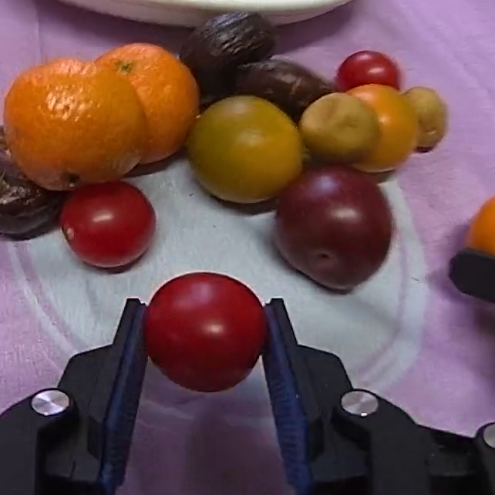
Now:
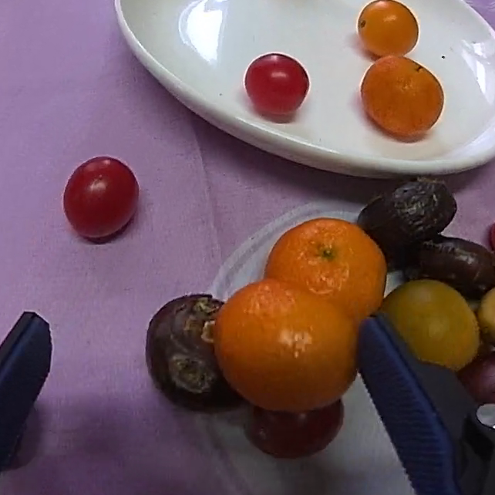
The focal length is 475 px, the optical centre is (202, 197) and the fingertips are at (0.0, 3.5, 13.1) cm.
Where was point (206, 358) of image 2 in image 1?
[5, 168]
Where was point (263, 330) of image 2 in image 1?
[32, 99]
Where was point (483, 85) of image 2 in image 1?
out of view
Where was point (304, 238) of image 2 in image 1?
[108, 59]
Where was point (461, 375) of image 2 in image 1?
[285, 188]
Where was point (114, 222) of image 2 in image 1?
out of view
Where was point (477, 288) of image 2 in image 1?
[298, 104]
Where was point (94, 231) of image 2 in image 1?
out of view
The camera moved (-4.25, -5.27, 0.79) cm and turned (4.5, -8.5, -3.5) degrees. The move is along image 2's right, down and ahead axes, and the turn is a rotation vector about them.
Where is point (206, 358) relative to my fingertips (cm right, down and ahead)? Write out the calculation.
Same point in image 1: (5, 168)
Lens distortion: significant, but it mostly cancels in the depth
With the camera's turn undone = (5, 168) rotated by (-4.5, 8.5, 3.5) degrees = (85, 197)
Disparity in y = 197 - 358 = -161 px
Pixels from centre = 197 - 197 = 0 px
Depth = (focal length * move down - pixels from centre * move ahead) / disparity = (475 * (-5.27) - 0 * 0.79) / (-161) = (-2503.25 - 0) / (-161) = -2503.25 / (-161) = 15.5 cm
Right of the camera ~ 0.1 cm
Down from the camera ~ 5.5 cm
Offset = (right, down, depth) - fingertips = (0.1, 5.5, 15.5) - (0.0, 3.5, 13.1) = (0.1, 2.0, 2.4) cm
Between the fingers? no
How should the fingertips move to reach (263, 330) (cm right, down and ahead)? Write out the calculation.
Same point in image 1: (32, 99)
Lens distortion: significant, but it mostly cancels in the depth
With the camera's turn undone = (32, 99) rotated by (-4.5, 8.5, 3.5) degrees = (114, 133)
Disparity in y = 133 - 330 = -197 px
Pixels from centre = 133 - 197 = -64 px
Depth = (focal length * move down - pixels from centre * move ahead) / disparity = (475 * (-5.27) - (-64) * 0.79) / (-197) = (-2503.25 - (-50.56)) / (-197) = -2452.69 / (-197) = 12.5 cm
Right of the camera = (x - centre x) * depth / focal length = (263 - 202) * 12.5 / 475 = 1.6 cm
Down from the camera = (y - centre y) * depth / focal length = (330 - 197) * 12.5 / 475 = 3.5 cm
Offset = (right, down, depth) - fingertips = (1.6, 3.5, 12.5) - (0.0, 3.5, 13.1) = (1.6, 0.0, -0.6) cm
Between the fingers? yes
